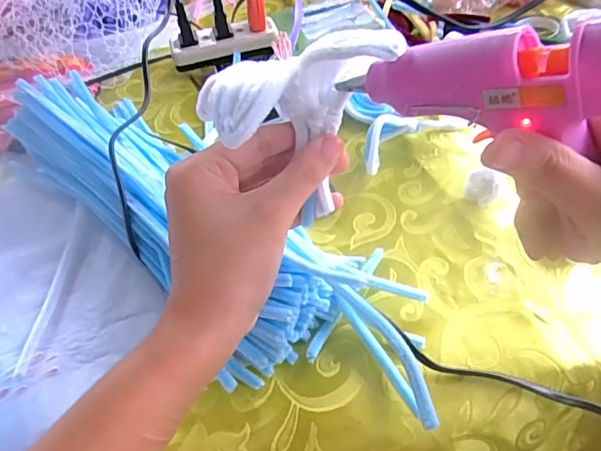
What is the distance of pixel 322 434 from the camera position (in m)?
0.252

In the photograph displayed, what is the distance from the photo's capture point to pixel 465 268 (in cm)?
31.6

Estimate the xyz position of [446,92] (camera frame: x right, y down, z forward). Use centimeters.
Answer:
(5.8, -5.3, 19.5)

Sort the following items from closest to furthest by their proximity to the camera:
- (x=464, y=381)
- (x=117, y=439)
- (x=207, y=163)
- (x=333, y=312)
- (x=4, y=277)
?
1. (x=117, y=439)
2. (x=207, y=163)
3. (x=464, y=381)
4. (x=333, y=312)
5. (x=4, y=277)

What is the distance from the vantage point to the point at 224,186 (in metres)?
0.240

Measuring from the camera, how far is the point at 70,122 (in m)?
0.369

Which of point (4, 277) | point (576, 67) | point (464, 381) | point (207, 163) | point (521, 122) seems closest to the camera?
point (576, 67)

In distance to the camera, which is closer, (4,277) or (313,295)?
(313,295)

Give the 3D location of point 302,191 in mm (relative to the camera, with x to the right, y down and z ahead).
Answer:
(1, -17, 247)

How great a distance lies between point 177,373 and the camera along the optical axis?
214 millimetres

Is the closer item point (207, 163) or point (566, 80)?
point (566, 80)

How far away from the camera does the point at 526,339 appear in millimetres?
276

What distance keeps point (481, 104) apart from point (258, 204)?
0.108m

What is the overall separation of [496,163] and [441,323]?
0.463ft

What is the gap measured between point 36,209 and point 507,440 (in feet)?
1.206

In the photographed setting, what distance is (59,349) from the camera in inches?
11.84

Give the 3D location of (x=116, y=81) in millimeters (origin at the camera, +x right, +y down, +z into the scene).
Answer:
(-183, -143, 490)

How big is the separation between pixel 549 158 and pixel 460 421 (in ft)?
0.488

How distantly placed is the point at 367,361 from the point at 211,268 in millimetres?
111

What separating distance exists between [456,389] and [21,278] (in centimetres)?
29.3

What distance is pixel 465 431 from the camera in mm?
256

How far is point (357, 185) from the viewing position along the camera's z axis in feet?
1.267

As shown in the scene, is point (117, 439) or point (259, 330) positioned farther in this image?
point (259, 330)
